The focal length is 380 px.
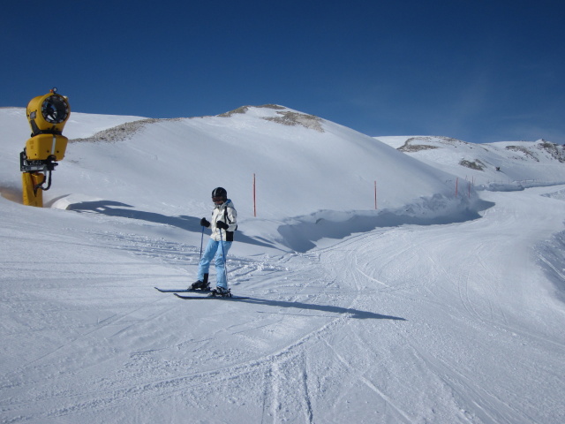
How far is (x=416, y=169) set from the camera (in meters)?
30.2

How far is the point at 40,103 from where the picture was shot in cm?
998

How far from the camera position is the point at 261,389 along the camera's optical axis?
11.7ft

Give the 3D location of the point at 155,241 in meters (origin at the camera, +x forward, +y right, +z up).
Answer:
(9.32, -3.09, -0.72)

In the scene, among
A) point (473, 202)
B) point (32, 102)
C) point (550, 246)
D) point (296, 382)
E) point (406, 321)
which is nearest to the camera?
point (296, 382)

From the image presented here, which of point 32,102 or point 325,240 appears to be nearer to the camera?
point 32,102

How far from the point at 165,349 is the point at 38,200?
9.13 metres

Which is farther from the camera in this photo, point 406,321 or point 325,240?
point 325,240

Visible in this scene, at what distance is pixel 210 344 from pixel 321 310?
7.78 feet

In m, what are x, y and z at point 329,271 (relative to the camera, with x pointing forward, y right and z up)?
(9.73, 1.20, -1.52)

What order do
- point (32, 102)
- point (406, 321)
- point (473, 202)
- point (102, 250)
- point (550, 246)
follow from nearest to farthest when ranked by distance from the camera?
point (406, 321)
point (102, 250)
point (32, 102)
point (550, 246)
point (473, 202)

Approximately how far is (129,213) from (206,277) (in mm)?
6253

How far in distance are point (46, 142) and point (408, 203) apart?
17.7 metres

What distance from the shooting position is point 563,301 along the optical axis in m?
8.03

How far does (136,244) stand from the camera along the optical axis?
8.80 metres

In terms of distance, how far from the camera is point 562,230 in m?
18.0

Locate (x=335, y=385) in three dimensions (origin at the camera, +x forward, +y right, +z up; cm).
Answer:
(381, 53, -173)

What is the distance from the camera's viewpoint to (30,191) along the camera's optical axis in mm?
10773

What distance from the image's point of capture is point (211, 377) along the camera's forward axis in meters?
3.68

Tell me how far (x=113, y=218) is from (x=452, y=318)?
28.5 feet

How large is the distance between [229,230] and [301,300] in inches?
73.1

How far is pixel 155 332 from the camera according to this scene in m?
4.56

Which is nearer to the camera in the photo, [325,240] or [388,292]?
[388,292]
